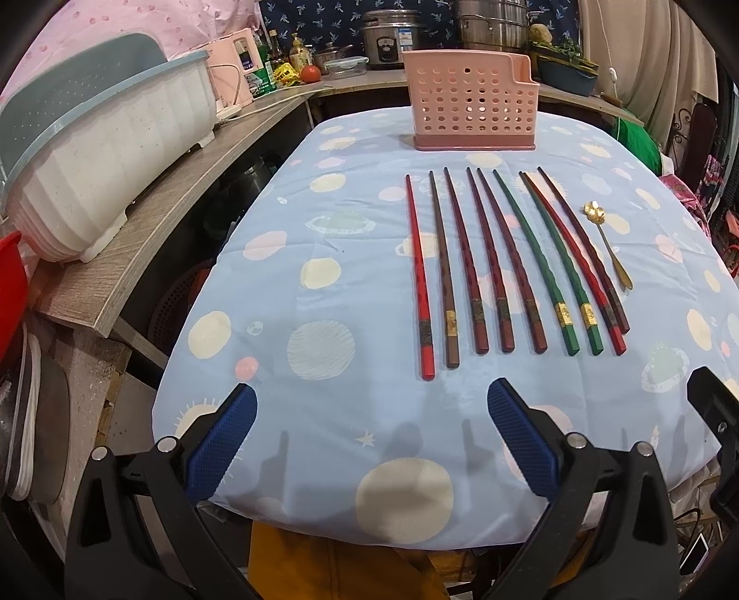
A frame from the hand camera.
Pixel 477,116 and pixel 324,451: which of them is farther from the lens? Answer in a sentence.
Of pixel 477,116 and pixel 324,451, the one with the larger depth is pixel 477,116.
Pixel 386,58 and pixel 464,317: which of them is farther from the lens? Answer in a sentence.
Of pixel 386,58 and pixel 464,317, the one with the larger depth is pixel 386,58.
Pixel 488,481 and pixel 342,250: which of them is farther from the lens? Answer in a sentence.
Of pixel 488,481 and pixel 342,250, the one with the larger depth is pixel 342,250.
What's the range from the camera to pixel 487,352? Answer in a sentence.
Pixel 487,352 has a depth from the camera of 0.165 meters.
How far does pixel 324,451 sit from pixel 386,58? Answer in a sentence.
The distance of pixel 386,58 from pixel 324,451 is about 1.106 meters.
